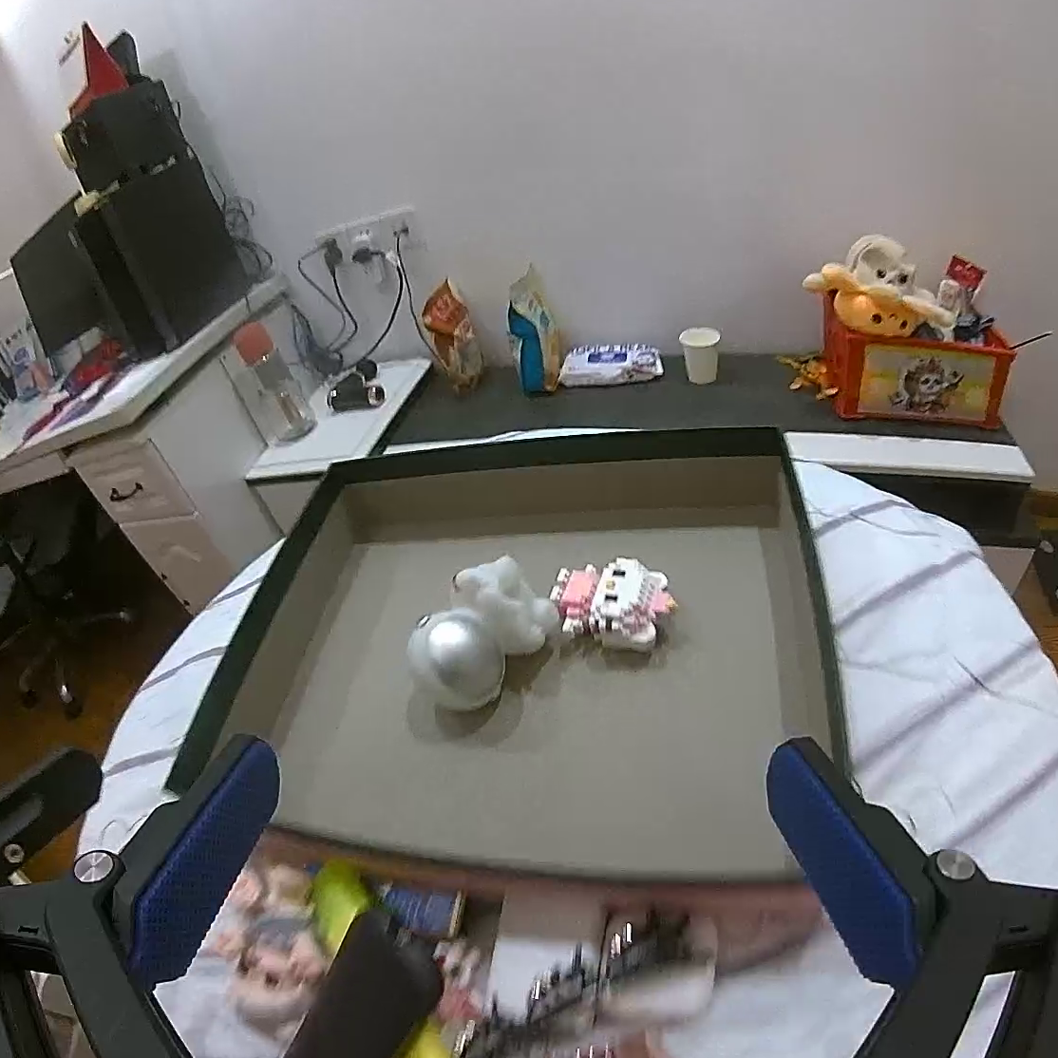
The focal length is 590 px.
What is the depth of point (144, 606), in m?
1.640
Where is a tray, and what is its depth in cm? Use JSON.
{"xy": [612, 764], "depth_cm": 24.7}
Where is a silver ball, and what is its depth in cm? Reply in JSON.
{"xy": [453, 652], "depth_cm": 25.8}
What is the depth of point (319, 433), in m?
1.133
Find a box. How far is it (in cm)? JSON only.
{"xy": [886, 378], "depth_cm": 78.7}
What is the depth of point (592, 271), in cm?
103.2
